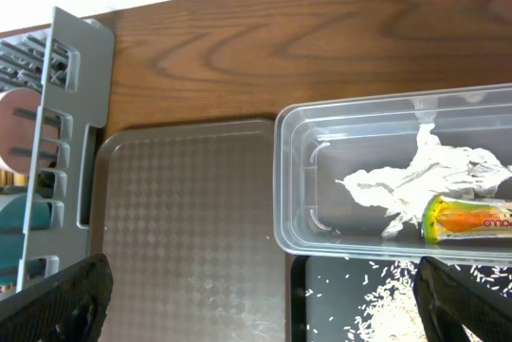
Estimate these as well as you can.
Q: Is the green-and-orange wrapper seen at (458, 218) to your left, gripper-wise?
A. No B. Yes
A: A
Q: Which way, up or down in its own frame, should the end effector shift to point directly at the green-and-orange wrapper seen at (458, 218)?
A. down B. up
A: A
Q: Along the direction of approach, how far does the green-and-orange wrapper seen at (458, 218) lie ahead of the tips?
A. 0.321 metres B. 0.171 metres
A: B
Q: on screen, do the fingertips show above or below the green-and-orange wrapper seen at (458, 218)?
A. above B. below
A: B
